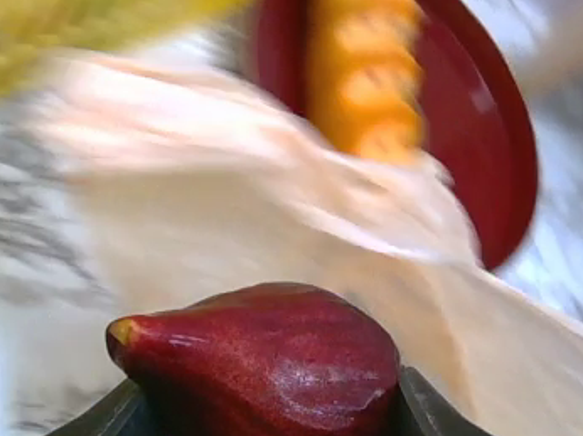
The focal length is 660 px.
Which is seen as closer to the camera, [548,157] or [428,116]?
[428,116]

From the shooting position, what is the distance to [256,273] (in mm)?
240

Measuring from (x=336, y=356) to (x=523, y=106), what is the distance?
21.18 inches

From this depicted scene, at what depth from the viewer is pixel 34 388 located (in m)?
0.33

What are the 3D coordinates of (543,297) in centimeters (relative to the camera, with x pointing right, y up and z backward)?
(22.4, -7.0, -57.6)

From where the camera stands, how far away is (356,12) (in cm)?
46.3

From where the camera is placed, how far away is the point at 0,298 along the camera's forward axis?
343mm

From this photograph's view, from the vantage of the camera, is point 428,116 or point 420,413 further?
point 428,116

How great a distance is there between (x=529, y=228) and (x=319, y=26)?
0.23 meters

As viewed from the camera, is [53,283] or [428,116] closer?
[53,283]

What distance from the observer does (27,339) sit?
0.34m

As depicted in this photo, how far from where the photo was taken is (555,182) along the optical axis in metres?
0.65

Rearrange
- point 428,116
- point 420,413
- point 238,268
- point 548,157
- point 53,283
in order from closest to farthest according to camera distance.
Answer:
1. point 420,413
2. point 238,268
3. point 53,283
4. point 428,116
5. point 548,157

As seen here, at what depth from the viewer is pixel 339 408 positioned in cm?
11.7

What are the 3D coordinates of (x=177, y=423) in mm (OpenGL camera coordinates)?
(-21, -39, -121)

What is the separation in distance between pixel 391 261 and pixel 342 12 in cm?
28.1

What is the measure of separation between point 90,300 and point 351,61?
22.6 centimetres

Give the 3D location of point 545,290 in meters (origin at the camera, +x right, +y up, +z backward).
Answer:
(0.227, -0.065, -0.580)

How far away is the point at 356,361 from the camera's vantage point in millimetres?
123

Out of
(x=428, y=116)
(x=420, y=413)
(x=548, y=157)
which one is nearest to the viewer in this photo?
(x=420, y=413)

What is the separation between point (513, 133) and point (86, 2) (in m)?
0.40

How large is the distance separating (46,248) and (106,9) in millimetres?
133

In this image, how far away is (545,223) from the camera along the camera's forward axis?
614 millimetres
